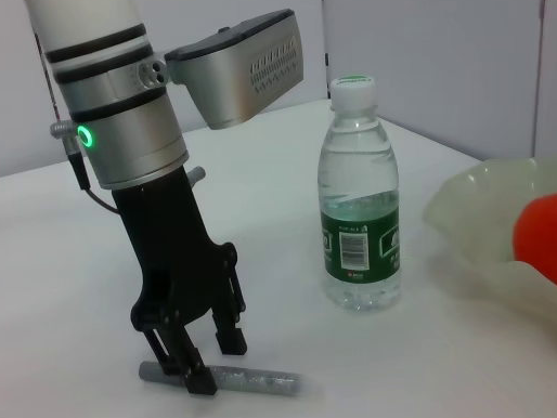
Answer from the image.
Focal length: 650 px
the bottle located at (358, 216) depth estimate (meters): 0.47
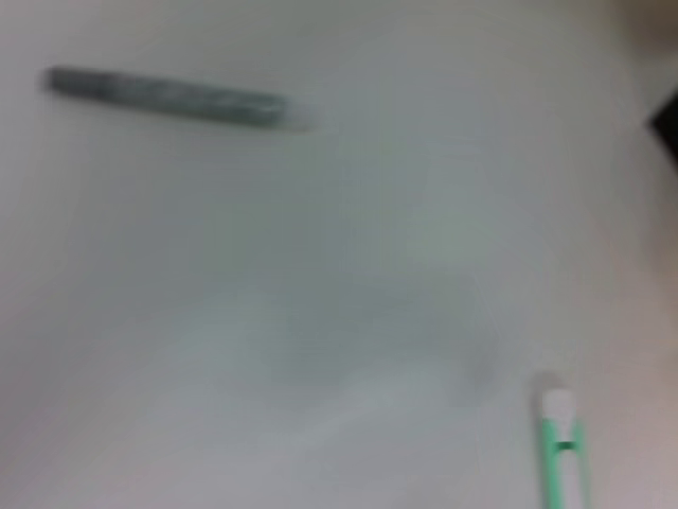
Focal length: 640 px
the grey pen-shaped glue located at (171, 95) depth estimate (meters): 0.30
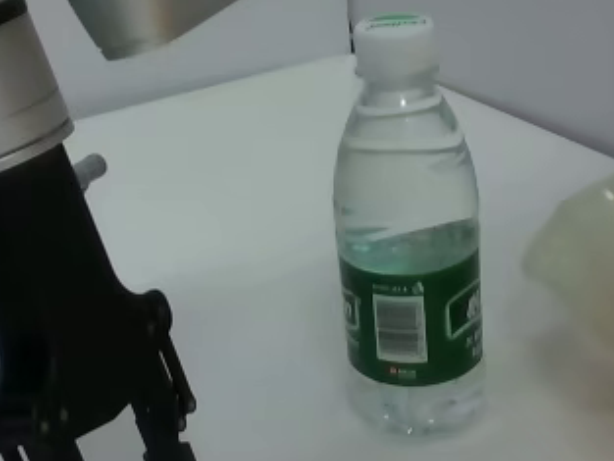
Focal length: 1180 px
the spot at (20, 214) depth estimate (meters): 0.37
